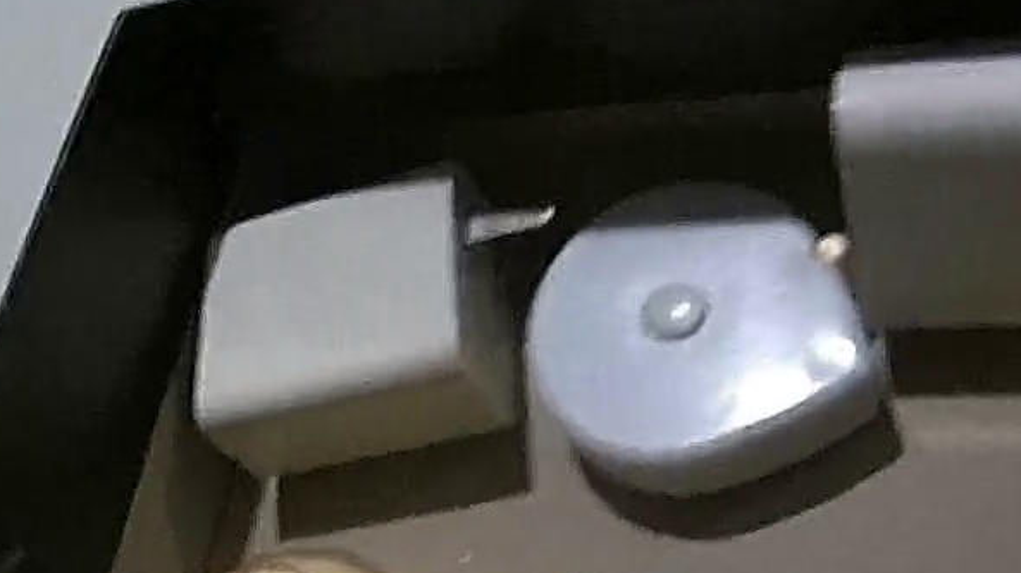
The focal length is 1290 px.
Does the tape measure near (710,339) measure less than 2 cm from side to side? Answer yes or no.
no
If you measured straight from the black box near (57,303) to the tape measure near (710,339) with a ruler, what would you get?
approximately 10.6 cm
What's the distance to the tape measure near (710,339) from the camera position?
approximately 19.4 cm
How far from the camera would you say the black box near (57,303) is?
approximately 20.9 cm
